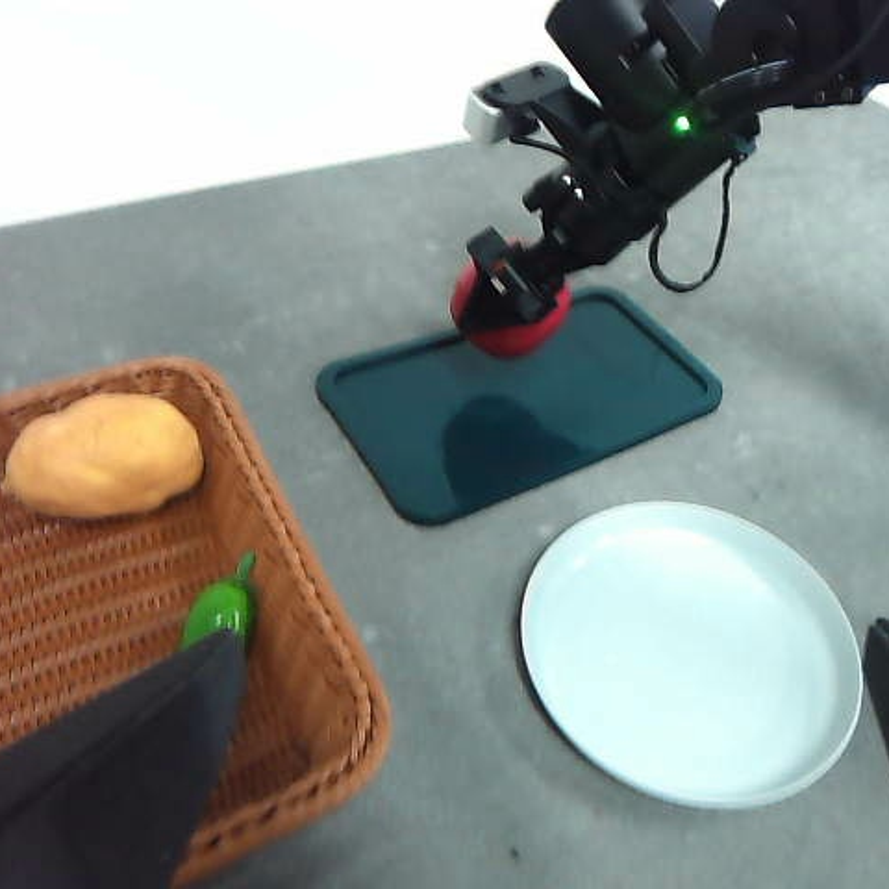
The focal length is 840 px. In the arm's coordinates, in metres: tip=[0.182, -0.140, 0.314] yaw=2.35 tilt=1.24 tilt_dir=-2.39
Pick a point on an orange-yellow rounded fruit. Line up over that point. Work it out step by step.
Orange-yellow rounded fruit: at (100, 456)
Going straight down, the gripper lands: below the image
Offset right in the image ≈ -0.221 m
Offset up in the image ≈ 0.255 m
Image right, in the arm's axes = (cos(yaw), sin(yaw)) = (cos(2.35), sin(2.35)) = (-0.703, 0.711)
Image up, in the arm's axes = (-sin(yaw), cos(yaw)) = (-0.711, -0.703)
Move = offset right × image right + offset up × image up = -0.221 × (-0.703, 0.711) + 0.255 × (-0.711, -0.703) = (-0.026, -0.336) m
Target = tip + move = (0.182, -0.140) + (-0.026, -0.336) = (0.156, -0.476) m
Length of the move = √((-0.026)² + (-0.336)²) = 0.337 m
Lined up before moving (within 0.02 m)? 0.337 ≥ 0.02, so no
